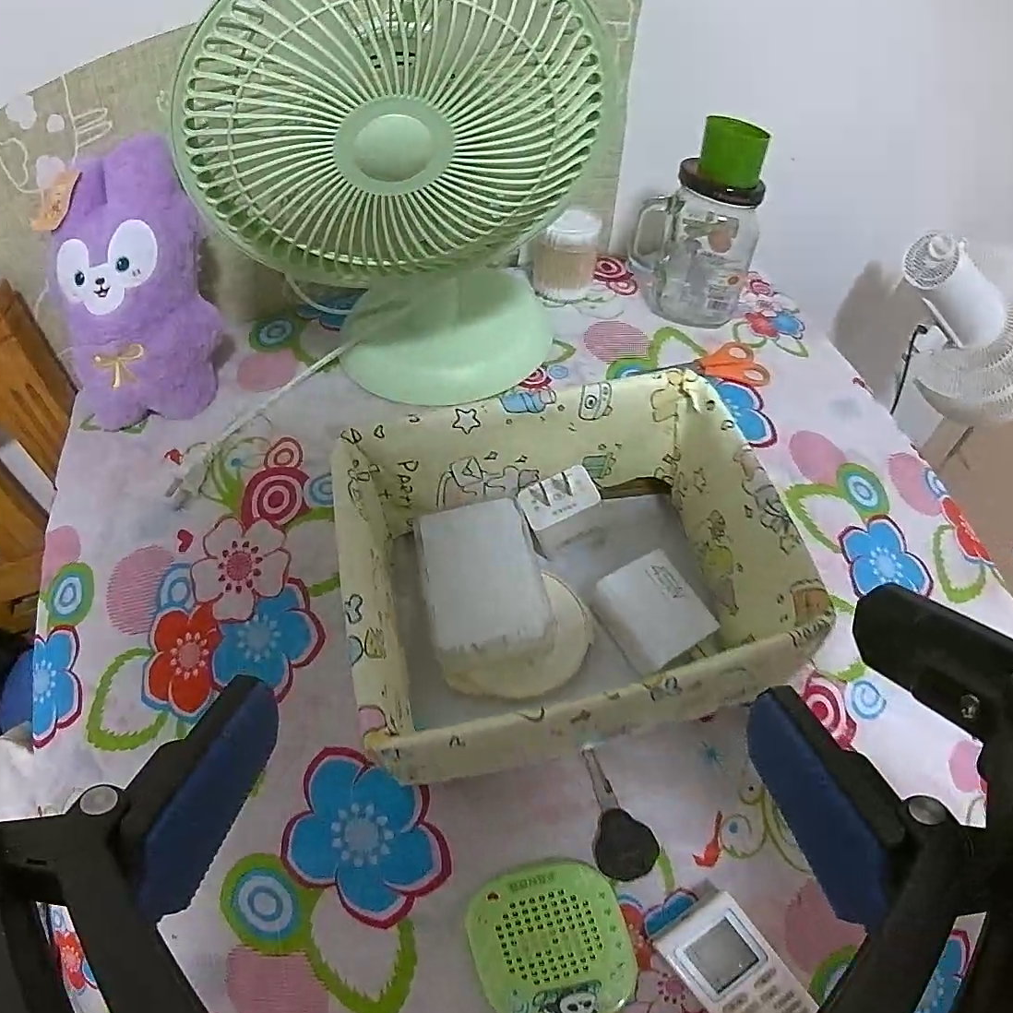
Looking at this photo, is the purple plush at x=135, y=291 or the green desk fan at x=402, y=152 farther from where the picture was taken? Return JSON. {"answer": "purple plush"}
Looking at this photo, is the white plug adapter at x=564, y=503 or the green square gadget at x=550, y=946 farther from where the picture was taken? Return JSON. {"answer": "white plug adapter"}
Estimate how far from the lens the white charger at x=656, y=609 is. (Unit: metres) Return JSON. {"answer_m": 0.282}
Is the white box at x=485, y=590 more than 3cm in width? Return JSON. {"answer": true}
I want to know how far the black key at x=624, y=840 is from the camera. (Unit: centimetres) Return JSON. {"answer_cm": 24.5}
